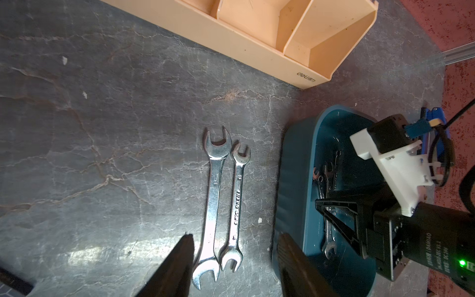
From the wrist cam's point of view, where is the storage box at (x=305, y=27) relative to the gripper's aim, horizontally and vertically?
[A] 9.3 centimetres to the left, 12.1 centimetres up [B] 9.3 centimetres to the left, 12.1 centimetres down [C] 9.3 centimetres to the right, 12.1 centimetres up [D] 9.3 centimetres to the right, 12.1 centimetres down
[C]
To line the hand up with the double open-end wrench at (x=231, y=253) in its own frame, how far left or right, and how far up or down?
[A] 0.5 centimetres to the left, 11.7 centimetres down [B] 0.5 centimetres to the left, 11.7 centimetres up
[A]
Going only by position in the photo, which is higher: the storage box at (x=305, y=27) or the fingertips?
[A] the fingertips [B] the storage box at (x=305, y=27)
[B]
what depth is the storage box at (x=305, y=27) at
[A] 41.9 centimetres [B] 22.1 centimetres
[B]
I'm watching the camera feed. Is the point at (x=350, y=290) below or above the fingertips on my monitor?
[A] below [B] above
[A]
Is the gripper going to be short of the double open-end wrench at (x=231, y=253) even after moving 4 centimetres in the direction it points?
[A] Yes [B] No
[A]
